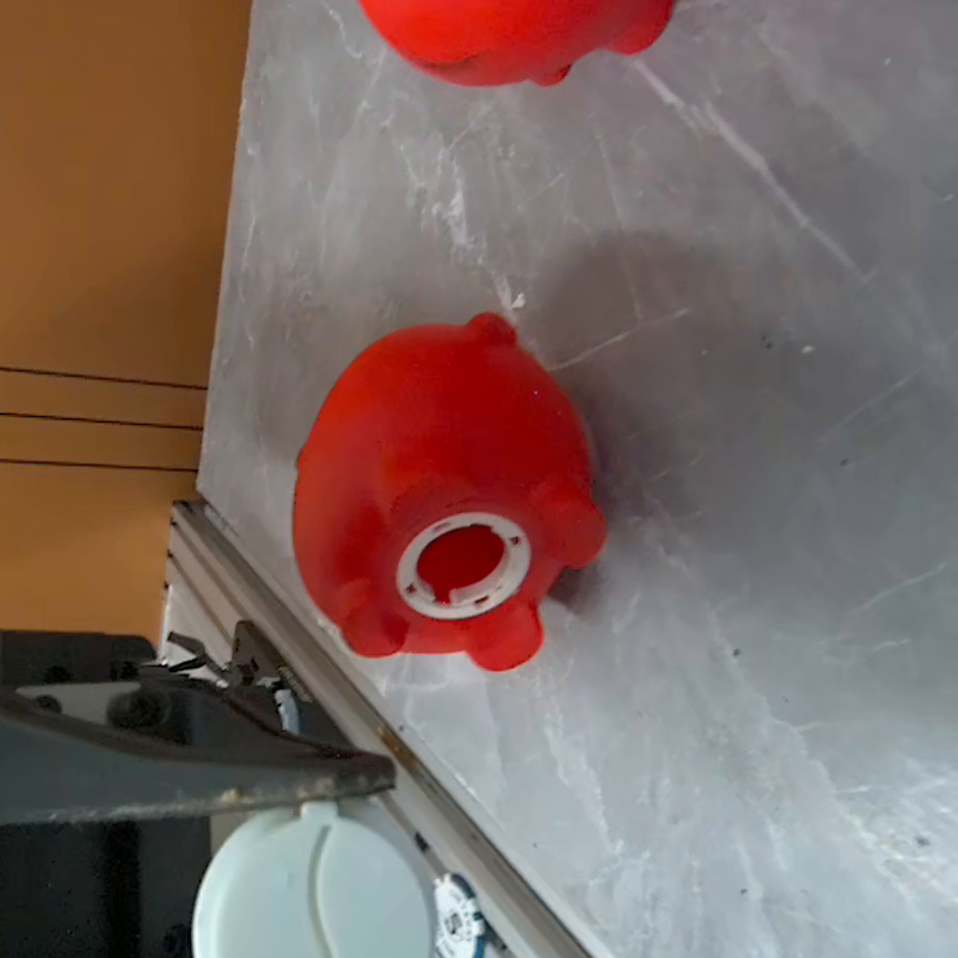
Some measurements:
Operator: How wide is the red plastic piggy bank at (443,504), so I know how far to open the claw, in inches?
Robot: 4.1 in.
